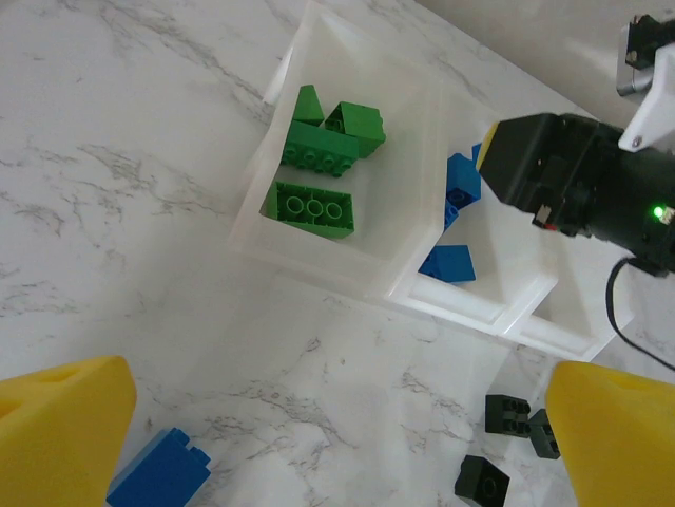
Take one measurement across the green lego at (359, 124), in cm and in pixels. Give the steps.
True size ≈ 4.7 cm
Opposite edges: (337, 106), (381, 143)
Size in the image = √((381 − 337)² + (143 − 106)²) = 57 px
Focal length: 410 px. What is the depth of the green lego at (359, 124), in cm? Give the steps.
Distance from the camera = focal length × true size ÷ size in the image = 410 × 4.7 ÷ 57 = 33.8 cm
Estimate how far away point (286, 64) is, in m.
0.295
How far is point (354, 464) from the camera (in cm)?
28.9
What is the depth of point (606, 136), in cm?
22.4
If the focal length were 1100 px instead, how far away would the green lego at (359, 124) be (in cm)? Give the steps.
Distance from the camera = focal length × true size ÷ size in the image = 1100 × 4.7 ÷ 57 = 90.7 cm
